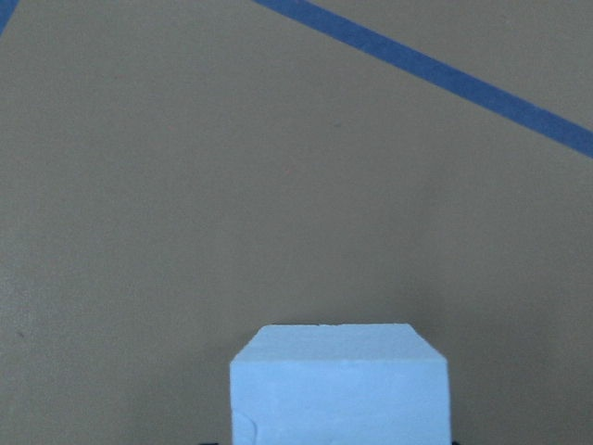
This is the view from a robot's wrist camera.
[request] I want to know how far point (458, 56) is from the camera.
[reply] About 184 mm.
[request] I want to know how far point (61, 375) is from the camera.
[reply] About 190 mm.
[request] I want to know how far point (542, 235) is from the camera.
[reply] About 176 mm.
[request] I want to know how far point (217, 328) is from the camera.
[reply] About 185 mm.
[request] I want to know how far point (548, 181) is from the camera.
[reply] About 177 mm.
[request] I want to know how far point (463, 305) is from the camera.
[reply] About 177 mm.
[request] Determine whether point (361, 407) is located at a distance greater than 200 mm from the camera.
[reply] Nope.
